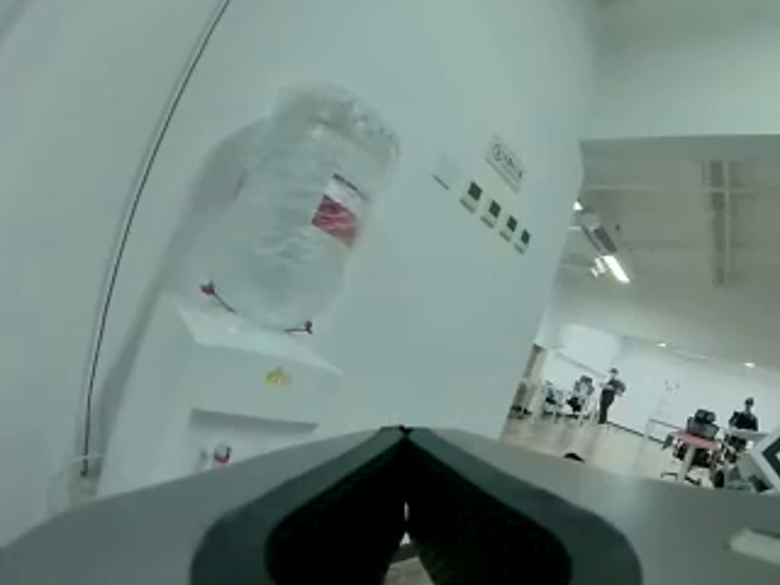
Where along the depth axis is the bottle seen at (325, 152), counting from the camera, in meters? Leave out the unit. 0.603
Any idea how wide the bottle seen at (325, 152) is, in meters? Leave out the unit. 0.221
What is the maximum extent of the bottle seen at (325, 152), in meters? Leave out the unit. 0.421
